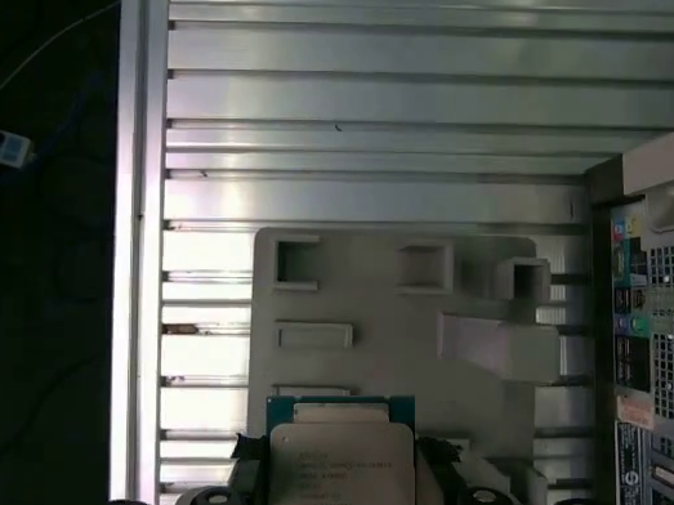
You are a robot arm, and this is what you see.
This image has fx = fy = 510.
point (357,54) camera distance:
40.9 centimetres.
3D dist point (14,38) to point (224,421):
124.4 centimetres.
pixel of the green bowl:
Not in frame.
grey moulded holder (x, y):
(389,296)
